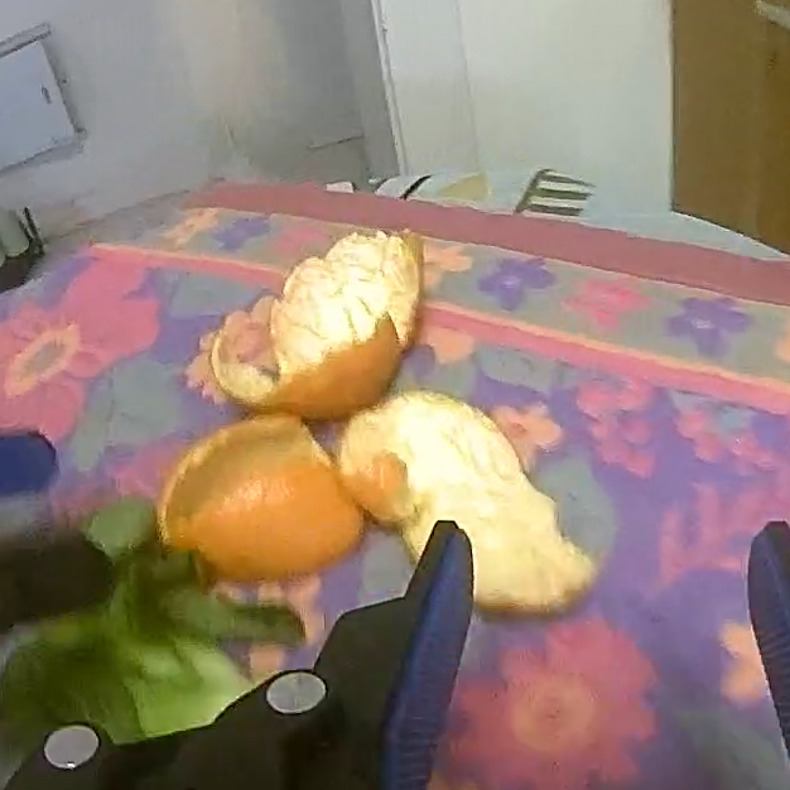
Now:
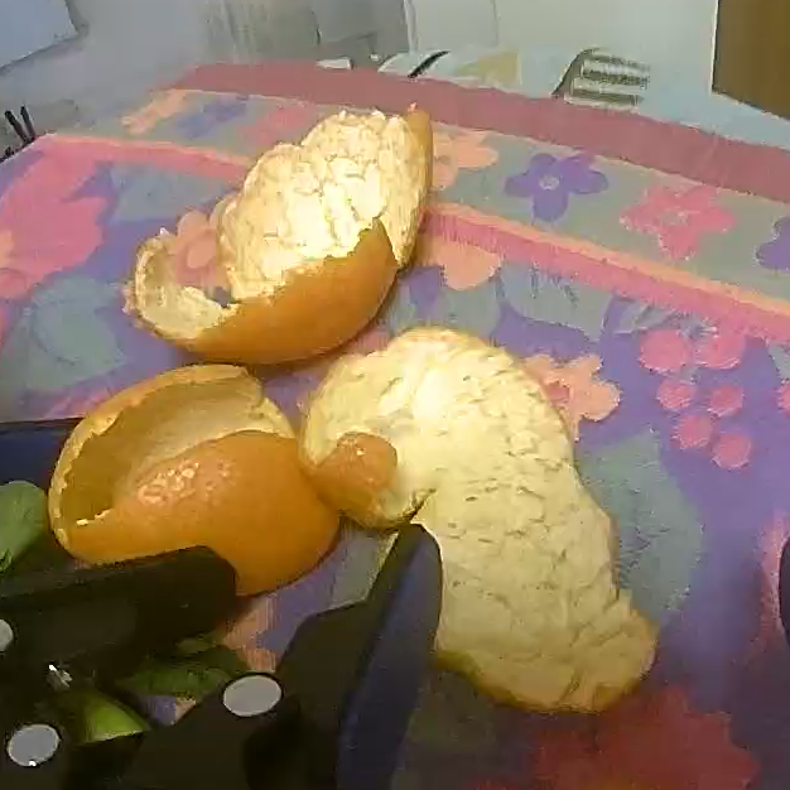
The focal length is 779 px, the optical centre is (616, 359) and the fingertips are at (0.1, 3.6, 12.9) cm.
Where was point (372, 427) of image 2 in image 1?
[386, 456]
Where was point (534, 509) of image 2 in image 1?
[497, 505]
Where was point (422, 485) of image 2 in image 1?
[421, 493]
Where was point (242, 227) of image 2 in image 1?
[285, 322]
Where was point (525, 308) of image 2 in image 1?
[495, 374]
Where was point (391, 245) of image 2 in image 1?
[397, 333]
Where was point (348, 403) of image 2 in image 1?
[367, 442]
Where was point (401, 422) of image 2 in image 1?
[405, 453]
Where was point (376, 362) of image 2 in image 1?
[384, 415]
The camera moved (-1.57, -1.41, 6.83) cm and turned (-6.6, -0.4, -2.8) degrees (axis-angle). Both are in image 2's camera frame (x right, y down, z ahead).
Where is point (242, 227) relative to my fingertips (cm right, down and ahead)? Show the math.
In image 1: (285, 322)
Lens distortion: too large to triangulate
Depth ≈ 17.2 cm
Right of the camera ≈ -9.1 cm
Down from the camera ≈ -3.2 cm
From the fingertips = (right, down, depth) − fingertips = (-9.1, -3.2, 17.2) − (0.1, 3.6, 12.9) = (-9.2, -6.8, 4.3) cm
Between the fingers? no
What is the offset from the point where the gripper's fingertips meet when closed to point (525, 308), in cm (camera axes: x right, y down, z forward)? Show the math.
In image 1: (495, 374)
Lens distortion: small
With the camera's turn undone = (495, 374) rotated by (6.6, 0.4, 2.8) degrees = (502, 278)
Parallax in y = 278 − 308 = -30 px
Pixels from centre = 278 − 359 = -81 px
Depth = (focal length × move down − pixels from centre × move ahead) ÷ parallax = (779 × (-1.41) − (-81) × 6.83) ÷ (-30) = (-1098.39 − (-553.23)) ÷ (-30) = -545.16 ÷ (-30) = 18.2 cm
Right of the camera = (x − centre x) × depth ÷ focal length = (525 − 616) × 18.2 ÷ 779 = -2.1 cm
Down from the camera = (y − centre y) × depth ÷ focal length = (308 − 359) × 18.2 ÷ 779 = -1.2 cm
From the fingertips = (right, down, depth) − fingertips = (-2.1, -1.2, 18.2) − (0.1, 3.6, 12.9) = (-2.2, -4.8, 5.3) cm
Between the fingers? no
